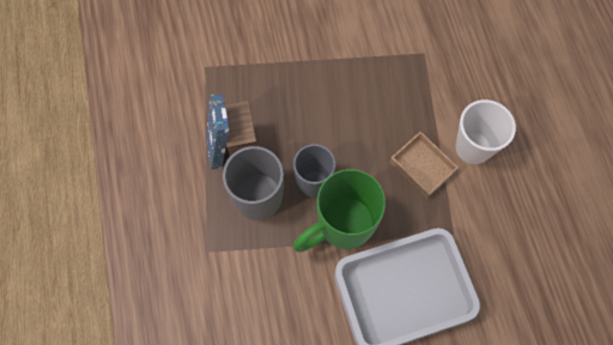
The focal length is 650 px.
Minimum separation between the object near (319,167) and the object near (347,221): 4 millimeters
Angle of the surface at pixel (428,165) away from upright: 90°
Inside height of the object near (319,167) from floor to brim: 73 millimeters
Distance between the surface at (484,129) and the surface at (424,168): 92 millimeters
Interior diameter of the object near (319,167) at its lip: 45 millimeters
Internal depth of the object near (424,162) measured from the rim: 16 millimeters
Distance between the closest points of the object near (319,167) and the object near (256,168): 14 millimeters
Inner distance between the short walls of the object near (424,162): 62 millimeters
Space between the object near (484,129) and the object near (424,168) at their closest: 17 millimeters
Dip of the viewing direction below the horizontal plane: 71°
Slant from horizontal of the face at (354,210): 0°
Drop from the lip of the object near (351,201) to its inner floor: 92 millimeters
